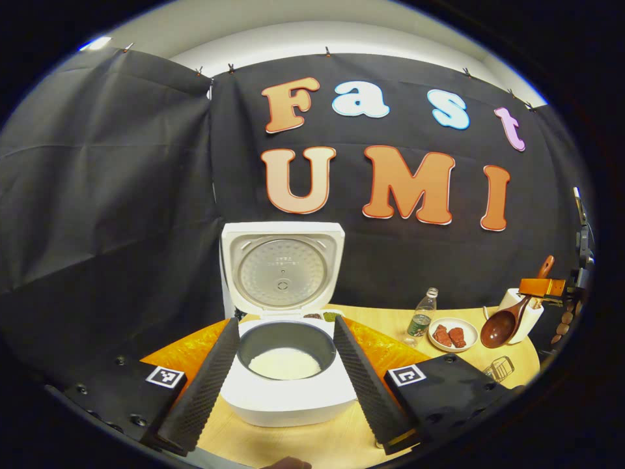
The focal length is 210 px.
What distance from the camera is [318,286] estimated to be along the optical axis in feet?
1.40

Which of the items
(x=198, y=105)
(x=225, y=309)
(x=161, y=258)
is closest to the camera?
(x=161, y=258)

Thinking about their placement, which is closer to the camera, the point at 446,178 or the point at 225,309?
the point at 446,178

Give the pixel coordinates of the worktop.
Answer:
(270,443)

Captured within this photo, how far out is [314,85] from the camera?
0.71m

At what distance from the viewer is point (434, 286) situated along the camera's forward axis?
0.76 m

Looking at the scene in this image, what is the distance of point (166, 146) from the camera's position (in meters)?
0.62

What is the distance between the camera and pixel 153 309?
0.59 meters

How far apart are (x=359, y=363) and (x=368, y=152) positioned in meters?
0.78

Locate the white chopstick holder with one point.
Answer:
(530, 316)

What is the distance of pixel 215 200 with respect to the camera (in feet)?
3.24

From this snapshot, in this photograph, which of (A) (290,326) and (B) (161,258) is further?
(B) (161,258)

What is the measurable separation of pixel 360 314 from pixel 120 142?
1121mm

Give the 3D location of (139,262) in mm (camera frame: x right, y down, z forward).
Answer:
(-600, 111, 539)

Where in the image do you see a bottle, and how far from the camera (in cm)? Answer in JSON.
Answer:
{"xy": [422, 317], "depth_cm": 45.9}

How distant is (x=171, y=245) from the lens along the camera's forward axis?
699 millimetres

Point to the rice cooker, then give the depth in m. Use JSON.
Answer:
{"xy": [286, 365], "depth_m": 0.387}

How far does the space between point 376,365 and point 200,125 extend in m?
1.18

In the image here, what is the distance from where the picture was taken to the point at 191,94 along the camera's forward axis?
71.3 centimetres

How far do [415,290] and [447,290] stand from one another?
15.8cm

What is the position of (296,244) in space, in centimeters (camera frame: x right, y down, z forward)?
(-2.9, 2.1, 37.7)
